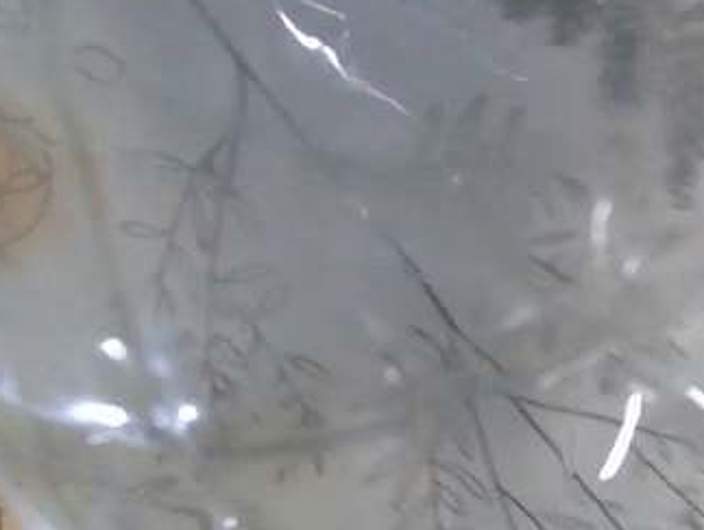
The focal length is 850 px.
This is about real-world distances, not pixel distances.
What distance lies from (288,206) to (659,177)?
4.9 centimetres

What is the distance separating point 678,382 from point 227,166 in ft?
0.222

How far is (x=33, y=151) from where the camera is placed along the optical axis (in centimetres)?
10.5

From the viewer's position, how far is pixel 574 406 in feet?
0.376

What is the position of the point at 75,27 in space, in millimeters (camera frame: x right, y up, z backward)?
(-30, 26, -103)

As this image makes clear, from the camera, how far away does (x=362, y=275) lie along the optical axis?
11.0 cm

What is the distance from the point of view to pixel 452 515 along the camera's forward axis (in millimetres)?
116

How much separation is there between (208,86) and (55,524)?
5.8 cm

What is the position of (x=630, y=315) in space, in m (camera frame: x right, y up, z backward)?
(0.038, -0.007, -0.113)

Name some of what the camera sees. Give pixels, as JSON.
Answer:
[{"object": "clear bottle", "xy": [476, 273]}]

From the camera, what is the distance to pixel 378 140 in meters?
0.107

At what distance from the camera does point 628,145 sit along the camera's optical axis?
0.109m

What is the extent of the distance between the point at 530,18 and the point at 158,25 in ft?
0.144

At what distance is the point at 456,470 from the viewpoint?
0.115 metres

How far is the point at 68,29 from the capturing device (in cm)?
10.3
